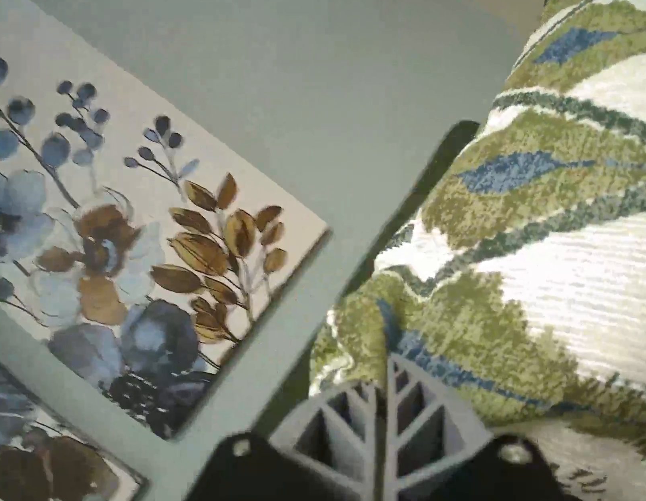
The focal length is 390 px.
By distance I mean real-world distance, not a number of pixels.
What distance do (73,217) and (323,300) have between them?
23.64 inches

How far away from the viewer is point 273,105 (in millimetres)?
1096

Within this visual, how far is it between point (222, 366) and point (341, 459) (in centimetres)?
82.2

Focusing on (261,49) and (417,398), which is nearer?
(417,398)

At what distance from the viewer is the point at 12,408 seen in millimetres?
729

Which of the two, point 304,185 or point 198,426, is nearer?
point 198,426

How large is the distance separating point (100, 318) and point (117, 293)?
0.062m

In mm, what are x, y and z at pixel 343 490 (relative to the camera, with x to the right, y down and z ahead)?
(3, 46, 70)

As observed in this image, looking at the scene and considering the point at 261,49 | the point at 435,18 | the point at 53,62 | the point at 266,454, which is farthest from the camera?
the point at 435,18

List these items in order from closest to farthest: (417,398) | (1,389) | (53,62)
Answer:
(417,398) → (1,389) → (53,62)

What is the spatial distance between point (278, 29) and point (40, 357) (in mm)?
1085

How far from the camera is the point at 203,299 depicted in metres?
0.882

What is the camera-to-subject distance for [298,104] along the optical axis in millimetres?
1116

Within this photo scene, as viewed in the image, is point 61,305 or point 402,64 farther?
point 402,64

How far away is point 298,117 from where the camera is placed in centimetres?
110.2

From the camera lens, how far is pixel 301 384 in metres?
0.569

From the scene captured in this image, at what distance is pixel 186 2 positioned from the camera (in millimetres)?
1140

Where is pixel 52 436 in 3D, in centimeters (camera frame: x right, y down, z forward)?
(-55.6, 36.8, 73.4)

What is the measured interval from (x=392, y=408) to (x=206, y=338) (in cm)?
82.6

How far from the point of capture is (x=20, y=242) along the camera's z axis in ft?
2.712

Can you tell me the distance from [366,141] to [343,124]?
0.083 metres

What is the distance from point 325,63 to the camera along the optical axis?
1180mm

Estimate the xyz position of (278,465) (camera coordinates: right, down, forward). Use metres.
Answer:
(-0.009, 0.042, 0.074)
